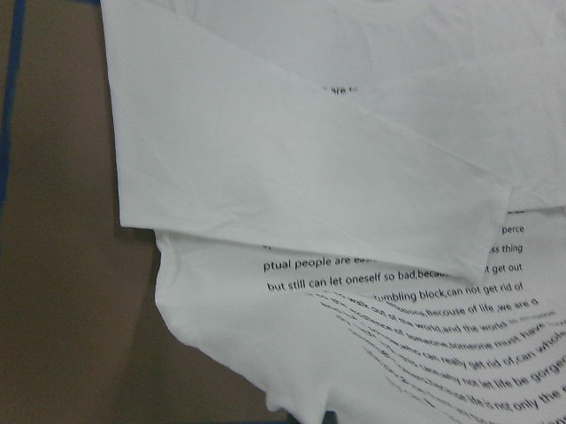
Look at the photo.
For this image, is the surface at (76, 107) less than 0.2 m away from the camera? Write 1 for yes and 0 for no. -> 0
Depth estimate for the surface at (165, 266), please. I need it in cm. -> 35.9 cm
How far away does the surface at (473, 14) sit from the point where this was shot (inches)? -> 16.7 in
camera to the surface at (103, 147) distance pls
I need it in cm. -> 35.1 cm
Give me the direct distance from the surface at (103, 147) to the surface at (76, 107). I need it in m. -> 0.040 m
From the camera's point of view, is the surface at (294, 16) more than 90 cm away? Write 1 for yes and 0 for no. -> 0
